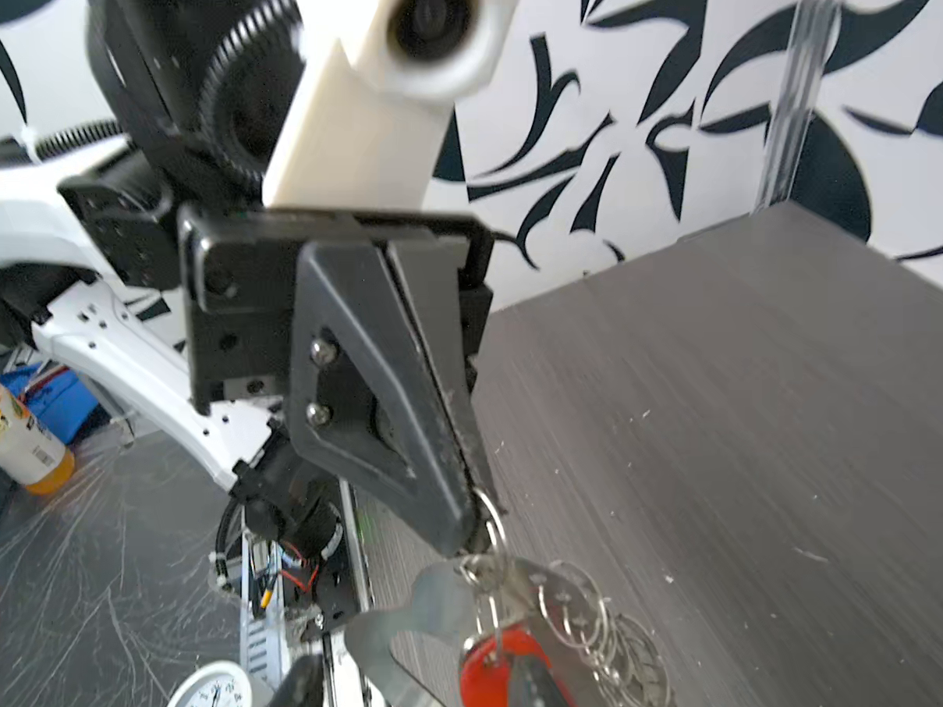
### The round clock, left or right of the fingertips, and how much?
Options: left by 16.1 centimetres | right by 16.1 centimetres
left by 16.1 centimetres

